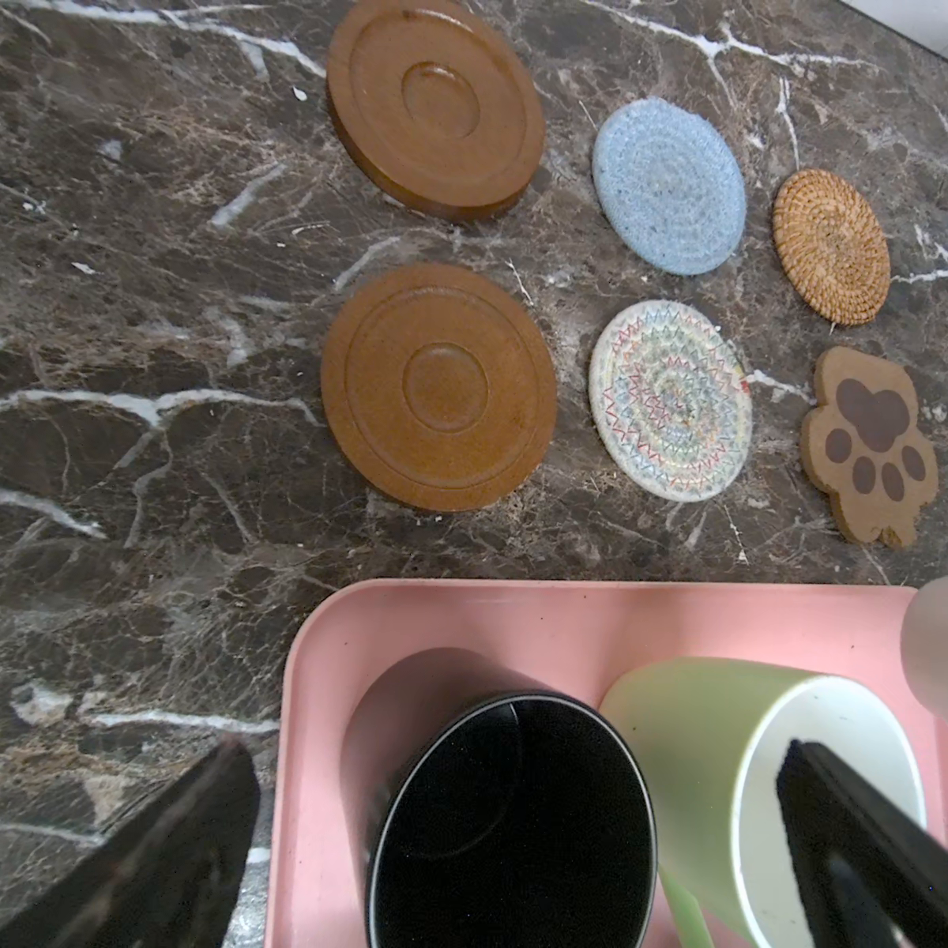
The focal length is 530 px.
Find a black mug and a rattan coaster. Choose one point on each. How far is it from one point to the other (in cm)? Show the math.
Black mug: at (497, 804), depth ≈ 22.1 cm
Rattan coaster: at (829, 235), depth ≈ 36.5 cm
Offset across the image ≈ 35.9 cm
Depth offset = 36.5 - 22.1 = 14.4 cm
Distance = √(offset across the image² + depth offset²) = √(35.9² + 14.4²) = 38.7 cm
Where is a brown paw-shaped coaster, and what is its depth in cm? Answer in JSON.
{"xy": [866, 449], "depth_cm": 34.3}
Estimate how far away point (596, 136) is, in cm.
31.0
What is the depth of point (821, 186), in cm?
37.1
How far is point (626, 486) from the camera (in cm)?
28.0
